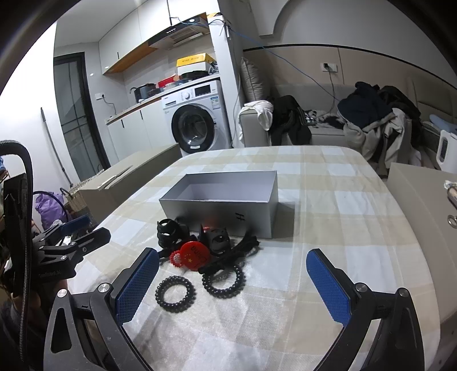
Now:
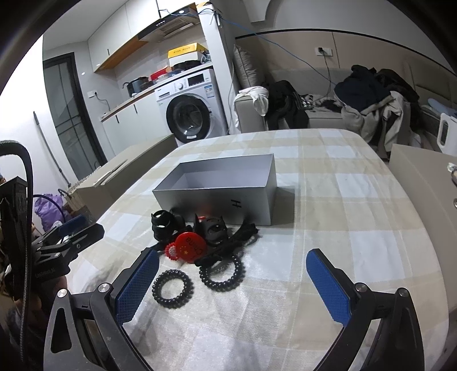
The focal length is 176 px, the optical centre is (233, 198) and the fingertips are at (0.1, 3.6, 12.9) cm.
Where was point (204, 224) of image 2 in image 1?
[208, 235]
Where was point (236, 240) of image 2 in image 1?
[238, 250]
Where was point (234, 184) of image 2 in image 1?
[239, 198]
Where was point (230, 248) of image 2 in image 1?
[232, 258]
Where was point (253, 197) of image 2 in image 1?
[256, 211]
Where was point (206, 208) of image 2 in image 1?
[211, 219]
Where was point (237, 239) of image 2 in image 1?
[240, 250]
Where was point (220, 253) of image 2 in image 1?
[223, 262]
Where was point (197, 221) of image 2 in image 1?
[202, 231]
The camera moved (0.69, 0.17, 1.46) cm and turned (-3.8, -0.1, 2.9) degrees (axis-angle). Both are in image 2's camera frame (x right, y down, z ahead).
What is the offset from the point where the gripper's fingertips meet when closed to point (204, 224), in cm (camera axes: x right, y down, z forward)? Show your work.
Same point in image 1: (208, 235)
Lens distortion: small
With the camera's turn undone = (208, 235) rotated by (3.8, 0.1, -2.9) degrees = (210, 224)
Shift in x = 210 - 204 = 6 px, too small to triangulate
Depth ≈ 22.4 cm
Right of the camera = (x - centre x) * depth / focal length = (204 - 233) * 22.4 / 176 = -3.7 cm
Down from the camera = (y - centre y) * depth / focal length = (224 - 198) * 22.4 / 176 = 3.3 cm
From the fingertips = (right, down, depth) - fingertips = (-3.7, 3.3, 22.4) - (0.1, 3.6, 12.9) = (-3.8, -0.3, 9.5) cm
Between the fingers? no
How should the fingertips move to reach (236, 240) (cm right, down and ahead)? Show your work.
Same point in image 1: (238, 250)
Lens distortion: small
With the camera's turn undone = (238, 250) rotated by (3.8, 0.1, -2.9) degrees = (241, 237)
Shift in x = 241 - 236 = 5 px, too small to triangulate
Depth ≈ 21.4 cm
Right of the camera = (x - centre x) * depth / focal length = (236 - 233) * 21.4 / 176 = 0.4 cm
Down from the camera = (y - centre y) * depth / focal length = (240 - 198) * 21.4 / 176 = 5.1 cm
From the fingertips = (right, down, depth) - fingertips = (0.4, 5.1, 21.4) - (0.1, 3.6, 12.9) = (0.3, 1.5, 8.5) cm
Between the fingers? no
